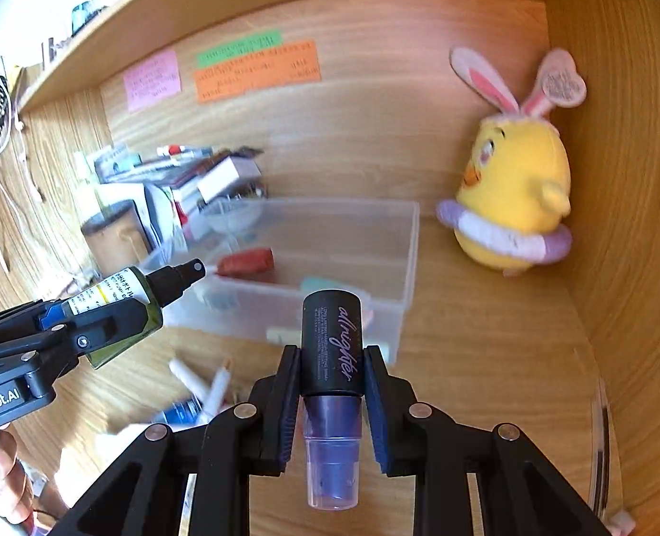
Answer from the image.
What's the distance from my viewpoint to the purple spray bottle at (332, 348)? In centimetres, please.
10.8 centimetres
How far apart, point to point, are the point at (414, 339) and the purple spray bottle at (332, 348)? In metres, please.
0.160 metres
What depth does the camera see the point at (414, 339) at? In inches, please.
9.7 inches
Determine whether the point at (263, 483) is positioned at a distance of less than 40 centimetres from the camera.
Yes
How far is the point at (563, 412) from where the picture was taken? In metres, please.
0.156 metres
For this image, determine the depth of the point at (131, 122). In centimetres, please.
43.4 centimetres
